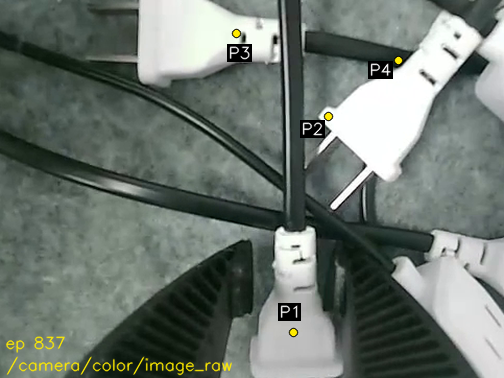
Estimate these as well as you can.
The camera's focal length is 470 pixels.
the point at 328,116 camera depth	112 mm.
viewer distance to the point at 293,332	109 mm.
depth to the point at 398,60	117 mm.
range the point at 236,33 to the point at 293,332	71 mm.
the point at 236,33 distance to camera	110 mm.
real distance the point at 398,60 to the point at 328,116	25 mm.
